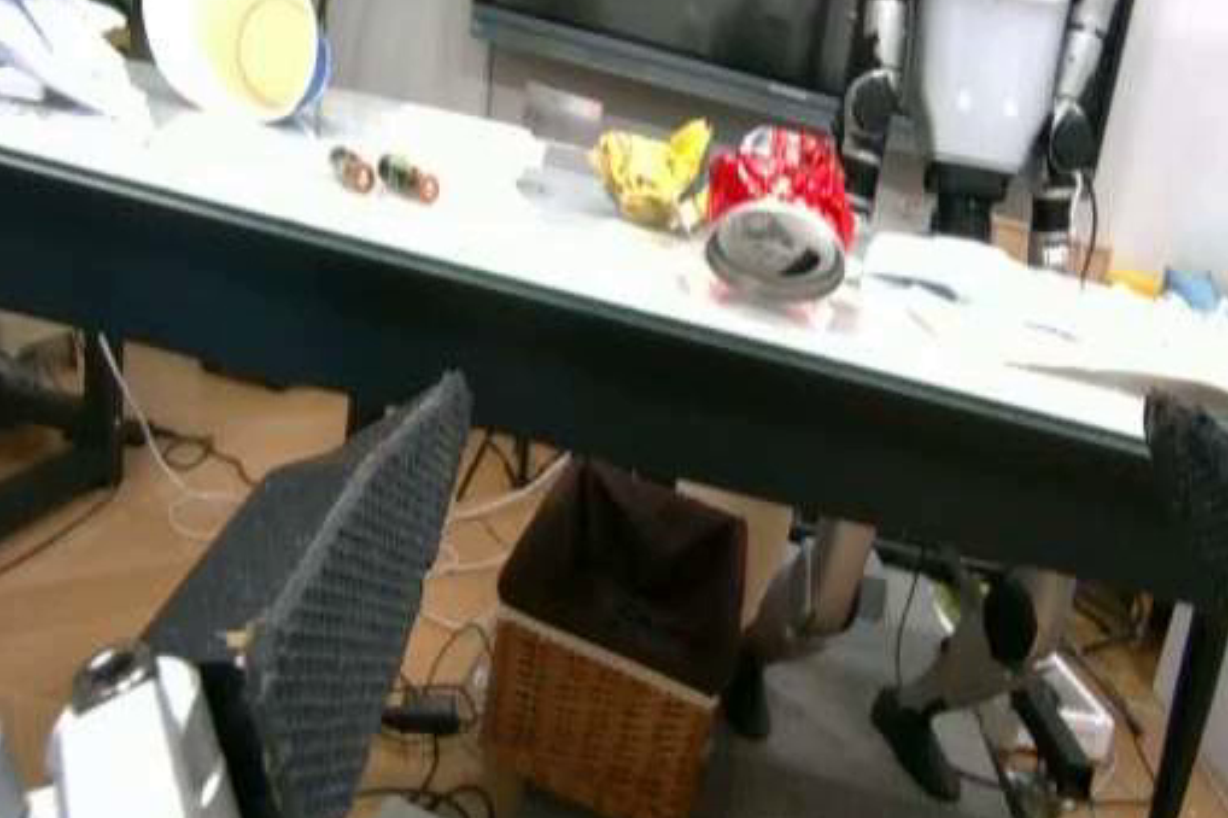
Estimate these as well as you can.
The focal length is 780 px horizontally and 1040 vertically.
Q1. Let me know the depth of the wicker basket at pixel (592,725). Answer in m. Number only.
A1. 1.032

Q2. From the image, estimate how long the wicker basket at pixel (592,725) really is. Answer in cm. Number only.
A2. 29.6

